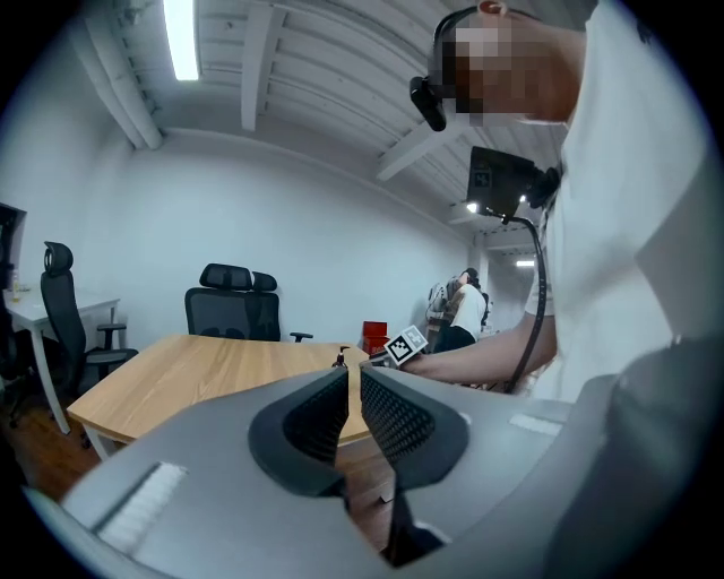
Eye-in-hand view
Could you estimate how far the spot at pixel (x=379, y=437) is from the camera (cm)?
roughly 8.7 centimeters
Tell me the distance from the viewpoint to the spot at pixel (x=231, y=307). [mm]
roughly 1013 millimeters
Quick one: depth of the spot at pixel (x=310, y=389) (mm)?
roughly 76 millimeters
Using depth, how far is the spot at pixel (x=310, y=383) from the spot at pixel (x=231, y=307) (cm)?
roughly 128.9 centimeters
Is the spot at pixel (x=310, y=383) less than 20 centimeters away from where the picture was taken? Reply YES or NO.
YES
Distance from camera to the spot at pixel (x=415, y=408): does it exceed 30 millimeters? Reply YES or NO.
YES
